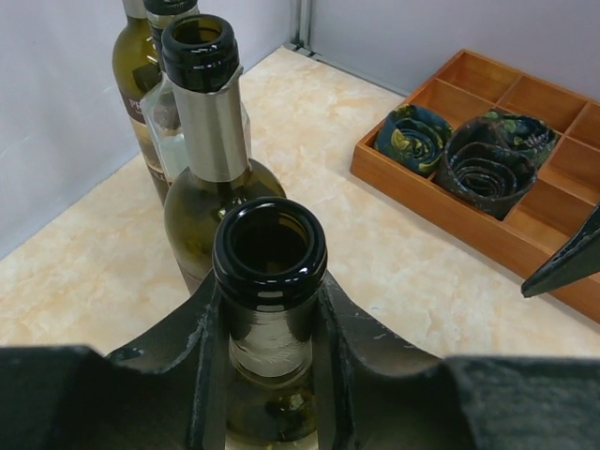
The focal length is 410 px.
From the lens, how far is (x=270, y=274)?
0.096 metres

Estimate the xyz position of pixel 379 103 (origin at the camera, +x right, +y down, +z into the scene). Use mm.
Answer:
(112, -173, 583)

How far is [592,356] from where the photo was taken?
384mm

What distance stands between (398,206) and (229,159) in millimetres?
325

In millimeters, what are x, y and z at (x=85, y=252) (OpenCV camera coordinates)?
(-232, 30, 422)

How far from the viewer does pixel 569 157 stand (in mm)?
486

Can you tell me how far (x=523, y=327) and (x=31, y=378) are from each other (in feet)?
1.455

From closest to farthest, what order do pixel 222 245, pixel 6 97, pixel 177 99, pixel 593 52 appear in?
pixel 222 245, pixel 177 99, pixel 6 97, pixel 593 52

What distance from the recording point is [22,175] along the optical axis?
41.2 cm

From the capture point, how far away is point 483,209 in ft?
1.353

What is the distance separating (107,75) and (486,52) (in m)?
0.493

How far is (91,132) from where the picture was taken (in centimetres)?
45.9

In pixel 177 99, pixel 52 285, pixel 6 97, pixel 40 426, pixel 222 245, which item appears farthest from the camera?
pixel 52 285

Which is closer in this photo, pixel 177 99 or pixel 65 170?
pixel 177 99

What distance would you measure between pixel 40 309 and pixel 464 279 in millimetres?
428

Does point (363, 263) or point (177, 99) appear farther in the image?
point (363, 263)

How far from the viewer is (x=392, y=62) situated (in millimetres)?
656

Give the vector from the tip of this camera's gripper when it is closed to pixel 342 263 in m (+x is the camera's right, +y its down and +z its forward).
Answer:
(0.054, 0.021, 0.281)

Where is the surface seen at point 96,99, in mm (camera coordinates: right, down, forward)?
(-232, -143, 444)

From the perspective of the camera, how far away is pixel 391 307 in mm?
404

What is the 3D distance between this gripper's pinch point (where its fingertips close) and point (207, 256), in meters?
0.076

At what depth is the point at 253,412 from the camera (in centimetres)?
15.9

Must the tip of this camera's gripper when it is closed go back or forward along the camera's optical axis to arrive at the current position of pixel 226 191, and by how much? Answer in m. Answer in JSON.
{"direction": "forward", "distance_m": 0.051}

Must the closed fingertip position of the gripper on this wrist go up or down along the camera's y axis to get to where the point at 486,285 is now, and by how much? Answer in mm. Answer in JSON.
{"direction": "down", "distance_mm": 42}

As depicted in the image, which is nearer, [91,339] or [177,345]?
[177,345]

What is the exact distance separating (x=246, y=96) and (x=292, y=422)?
0.504m

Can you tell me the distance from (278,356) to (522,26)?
567 mm
